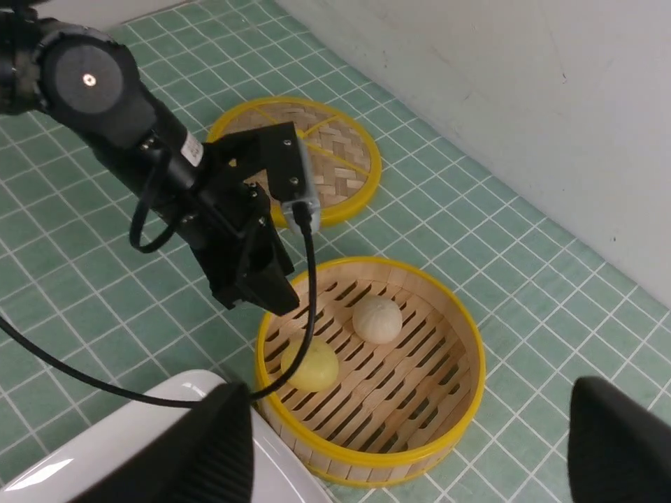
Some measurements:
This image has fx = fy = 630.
point x=478, y=258 depth (from camera) (centimetres) ... 77.9
range offset point x=260, y=93 behind point x=182, y=161 (centimetres) ... 50.0
point x=242, y=404 distance from lens (centimetres) ... 11.0
point x=558, y=239 z distance from camera (centimetres) ... 81.6
sensor-to-point x=359, y=36 distance (centimetres) ... 95.9
point x=623, y=221 depth (centimetres) ... 75.6
point x=260, y=93 ↔ point x=359, y=36 distance (centimetres) ... 17.6
Euclidean distance point x=242, y=404 to point x=182, y=161 (centimetres) ... 33.4
